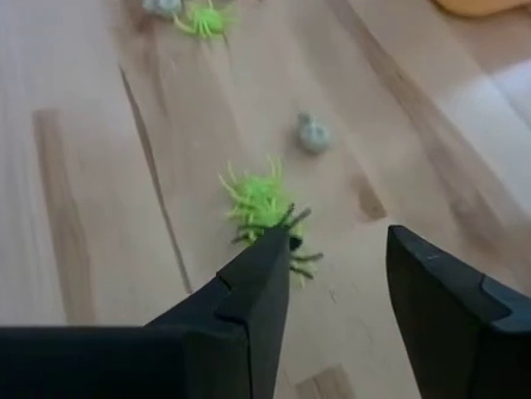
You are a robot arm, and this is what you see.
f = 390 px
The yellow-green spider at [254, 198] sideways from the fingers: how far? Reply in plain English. In the left-right direction, the yellow-green spider at [254, 198] is displaced from the claw by 3.4 centimeters left.
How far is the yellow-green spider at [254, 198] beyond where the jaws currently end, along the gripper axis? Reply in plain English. The fingertips would draw even with the yellow-green spider at [254, 198] after a forward move of 5.5 centimeters.
